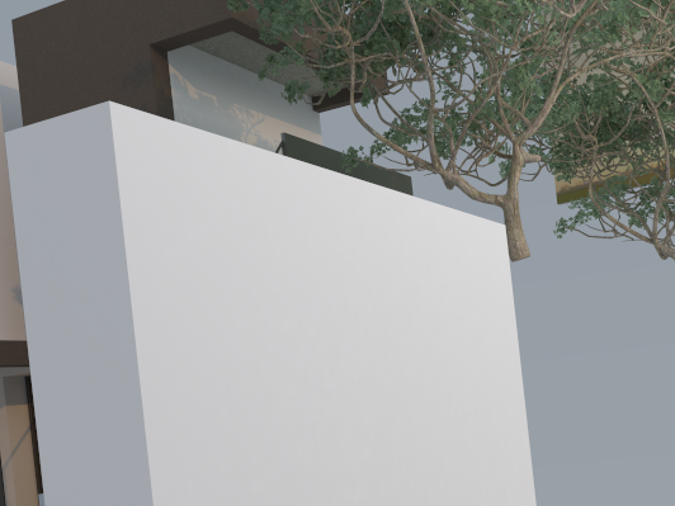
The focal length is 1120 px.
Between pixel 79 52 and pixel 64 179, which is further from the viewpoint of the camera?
pixel 79 52

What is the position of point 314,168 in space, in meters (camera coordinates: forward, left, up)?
(5.24, 0.11, 0.38)

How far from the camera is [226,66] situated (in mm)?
12880

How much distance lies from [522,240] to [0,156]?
6.69 m

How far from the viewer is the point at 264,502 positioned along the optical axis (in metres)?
4.36

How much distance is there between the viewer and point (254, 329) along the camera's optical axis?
14.8 ft

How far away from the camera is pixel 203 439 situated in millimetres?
4059

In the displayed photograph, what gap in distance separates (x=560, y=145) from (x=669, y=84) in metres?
1.90

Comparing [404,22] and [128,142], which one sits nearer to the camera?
[128,142]

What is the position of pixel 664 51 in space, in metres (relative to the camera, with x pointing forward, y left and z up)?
(14.24, -3.93, 2.39)

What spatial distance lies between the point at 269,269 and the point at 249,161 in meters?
0.45

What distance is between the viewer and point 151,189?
405 cm

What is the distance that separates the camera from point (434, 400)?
609 centimetres

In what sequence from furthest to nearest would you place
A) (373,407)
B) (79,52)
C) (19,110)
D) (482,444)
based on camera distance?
(19,110), (79,52), (482,444), (373,407)

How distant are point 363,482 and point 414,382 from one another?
865mm

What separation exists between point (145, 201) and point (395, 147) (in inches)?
228

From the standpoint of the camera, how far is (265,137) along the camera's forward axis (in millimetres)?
13416

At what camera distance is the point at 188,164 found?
430 cm

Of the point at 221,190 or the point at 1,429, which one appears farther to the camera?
the point at 1,429

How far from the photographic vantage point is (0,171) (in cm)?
1324

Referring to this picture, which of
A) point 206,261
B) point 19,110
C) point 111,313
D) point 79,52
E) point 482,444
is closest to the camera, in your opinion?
point 111,313

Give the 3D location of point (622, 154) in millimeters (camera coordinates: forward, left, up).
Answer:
(15220, -3720, 1262)

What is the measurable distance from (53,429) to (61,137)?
103 centimetres
